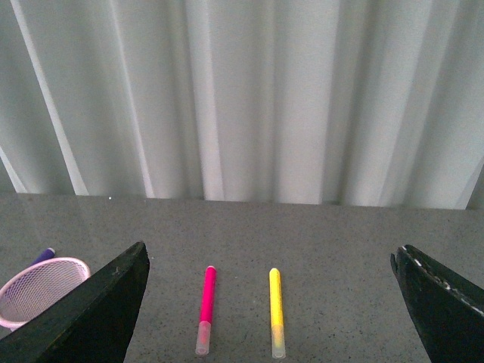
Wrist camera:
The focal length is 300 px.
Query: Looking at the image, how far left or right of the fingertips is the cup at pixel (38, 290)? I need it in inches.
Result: 9.8 inches left.
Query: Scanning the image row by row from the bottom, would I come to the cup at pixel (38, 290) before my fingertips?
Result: Yes.
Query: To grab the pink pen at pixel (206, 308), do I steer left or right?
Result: Left.
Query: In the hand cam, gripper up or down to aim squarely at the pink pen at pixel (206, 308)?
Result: Down.
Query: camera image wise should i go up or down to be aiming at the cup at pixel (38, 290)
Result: Down.
